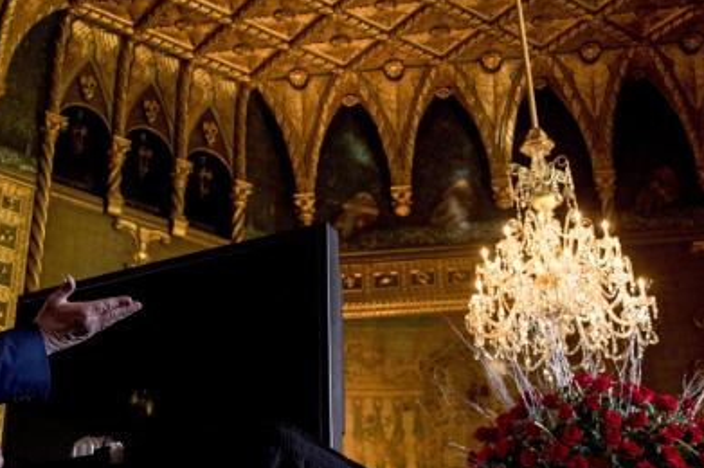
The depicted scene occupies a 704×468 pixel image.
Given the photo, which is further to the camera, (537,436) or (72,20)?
(72,20)

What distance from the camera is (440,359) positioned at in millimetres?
11061

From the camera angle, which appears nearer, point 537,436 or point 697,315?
point 537,436

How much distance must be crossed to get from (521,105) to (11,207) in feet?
18.0

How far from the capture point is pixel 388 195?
39.1 ft

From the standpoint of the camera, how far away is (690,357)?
36.0ft

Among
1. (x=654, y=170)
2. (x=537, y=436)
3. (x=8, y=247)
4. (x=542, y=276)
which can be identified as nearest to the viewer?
(x=537, y=436)

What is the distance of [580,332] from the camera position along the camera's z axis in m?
7.61

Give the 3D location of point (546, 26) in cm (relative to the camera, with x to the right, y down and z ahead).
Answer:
(193, -210, 1150)

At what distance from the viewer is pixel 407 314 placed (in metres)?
11.3

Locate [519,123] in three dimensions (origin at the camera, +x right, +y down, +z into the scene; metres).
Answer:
(1.75, -1.19, 12.19)

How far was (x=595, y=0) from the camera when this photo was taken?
36.7ft

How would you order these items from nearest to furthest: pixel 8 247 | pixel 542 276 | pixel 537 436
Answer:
pixel 537 436, pixel 542 276, pixel 8 247

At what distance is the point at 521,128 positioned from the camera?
12.2 metres

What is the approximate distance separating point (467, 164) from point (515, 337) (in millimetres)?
3469

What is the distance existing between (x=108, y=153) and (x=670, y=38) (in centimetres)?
580

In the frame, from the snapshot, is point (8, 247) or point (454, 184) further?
point (454, 184)

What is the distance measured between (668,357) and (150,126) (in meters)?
5.39

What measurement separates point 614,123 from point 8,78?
6198 millimetres

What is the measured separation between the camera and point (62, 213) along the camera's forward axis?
1019cm

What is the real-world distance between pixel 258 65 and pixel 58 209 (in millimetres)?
2786

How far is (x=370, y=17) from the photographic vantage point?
36.9 feet

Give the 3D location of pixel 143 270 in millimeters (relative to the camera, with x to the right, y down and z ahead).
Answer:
(-451, 80, 2385)
